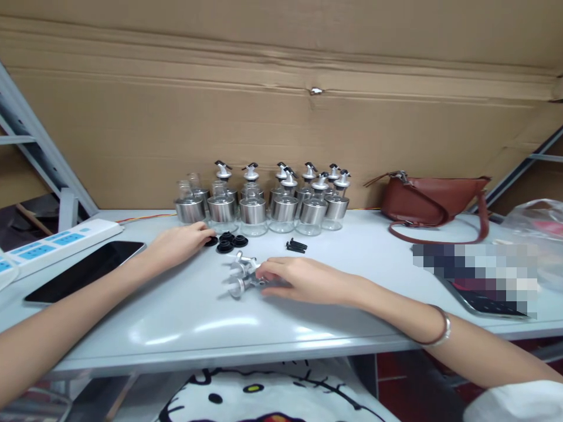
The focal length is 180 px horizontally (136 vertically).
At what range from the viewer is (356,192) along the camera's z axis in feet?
1.77

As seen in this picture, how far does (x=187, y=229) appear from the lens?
0.30 meters

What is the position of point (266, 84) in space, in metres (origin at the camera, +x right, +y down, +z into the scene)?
(-0.030, -0.319, 0.348)

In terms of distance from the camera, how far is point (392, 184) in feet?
1.54

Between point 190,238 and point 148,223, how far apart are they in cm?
22.5

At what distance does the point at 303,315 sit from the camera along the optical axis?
0.25 meters

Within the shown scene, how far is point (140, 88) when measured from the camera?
1.138 feet

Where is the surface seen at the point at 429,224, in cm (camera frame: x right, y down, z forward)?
(37.9, 4.5, 48.6)

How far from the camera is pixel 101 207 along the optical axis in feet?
1.56

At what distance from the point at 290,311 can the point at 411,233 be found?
390mm

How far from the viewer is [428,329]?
7.85 inches

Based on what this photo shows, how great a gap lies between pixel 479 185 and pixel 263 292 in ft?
1.93

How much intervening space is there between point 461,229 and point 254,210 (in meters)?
0.55

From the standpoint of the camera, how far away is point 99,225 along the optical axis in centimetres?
37.6

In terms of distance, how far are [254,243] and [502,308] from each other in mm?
398

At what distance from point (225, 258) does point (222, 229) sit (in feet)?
0.38

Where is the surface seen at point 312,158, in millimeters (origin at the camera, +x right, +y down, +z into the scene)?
(77, -173, 459)

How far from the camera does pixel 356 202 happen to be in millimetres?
568
